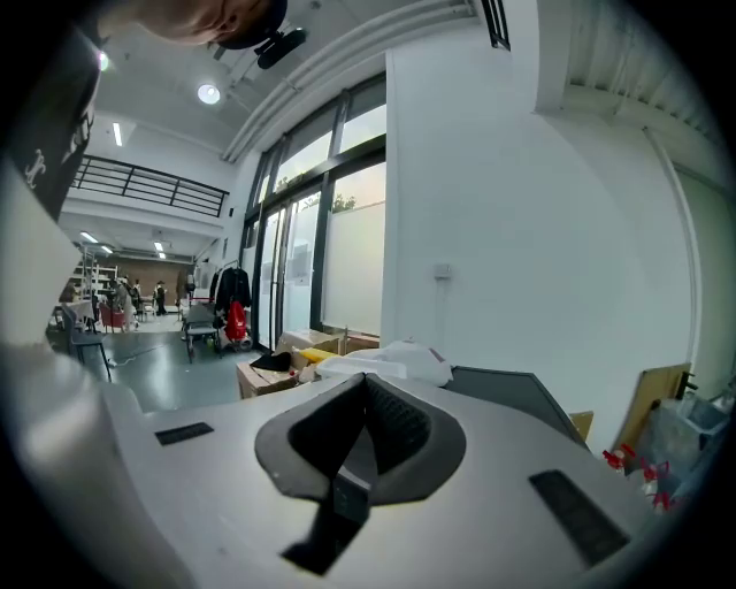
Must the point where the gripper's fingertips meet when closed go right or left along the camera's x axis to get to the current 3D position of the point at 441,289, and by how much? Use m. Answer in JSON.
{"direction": "right", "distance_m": 0.425}

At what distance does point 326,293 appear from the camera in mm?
1830

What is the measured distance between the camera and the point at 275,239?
93.62 inches

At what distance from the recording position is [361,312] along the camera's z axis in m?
1.570

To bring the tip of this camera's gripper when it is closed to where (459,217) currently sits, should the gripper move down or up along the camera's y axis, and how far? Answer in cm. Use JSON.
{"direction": "up", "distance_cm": 45.6}

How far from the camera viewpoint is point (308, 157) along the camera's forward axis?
7.267 feet

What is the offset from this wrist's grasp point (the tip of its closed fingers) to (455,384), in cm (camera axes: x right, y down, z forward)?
(24.5, 20.1, 28.9)

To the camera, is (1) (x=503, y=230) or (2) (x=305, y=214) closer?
(1) (x=503, y=230)

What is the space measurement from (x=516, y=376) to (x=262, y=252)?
3289mm

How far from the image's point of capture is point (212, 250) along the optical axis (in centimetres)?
394.9

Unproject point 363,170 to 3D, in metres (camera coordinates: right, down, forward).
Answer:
(-0.023, -1.270, 1.655)

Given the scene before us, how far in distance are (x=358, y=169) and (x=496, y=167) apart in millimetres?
1413

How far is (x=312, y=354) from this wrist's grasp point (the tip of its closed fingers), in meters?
0.967

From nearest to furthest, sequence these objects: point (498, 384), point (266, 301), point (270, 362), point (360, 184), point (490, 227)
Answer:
point (498, 384), point (490, 227), point (270, 362), point (360, 184), point (266, 301)

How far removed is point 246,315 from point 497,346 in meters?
3.451

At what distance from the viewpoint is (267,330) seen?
247.6 centimetres

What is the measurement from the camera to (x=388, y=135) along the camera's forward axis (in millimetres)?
1128

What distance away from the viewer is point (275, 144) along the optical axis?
299.8cm

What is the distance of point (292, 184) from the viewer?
2.173 m

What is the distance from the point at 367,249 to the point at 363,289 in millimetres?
372

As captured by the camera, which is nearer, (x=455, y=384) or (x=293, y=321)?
(x=455, y=384)

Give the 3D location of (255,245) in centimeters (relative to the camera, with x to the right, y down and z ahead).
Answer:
(-192.4, -75.8, 268.8)

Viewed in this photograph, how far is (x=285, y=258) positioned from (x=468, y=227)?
2185 mm

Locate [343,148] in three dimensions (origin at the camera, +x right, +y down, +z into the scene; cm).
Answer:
(-29.1, -178.2, 184.6)

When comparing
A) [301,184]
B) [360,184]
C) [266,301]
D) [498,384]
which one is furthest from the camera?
[266,301]

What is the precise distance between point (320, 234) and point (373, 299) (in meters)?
0.975
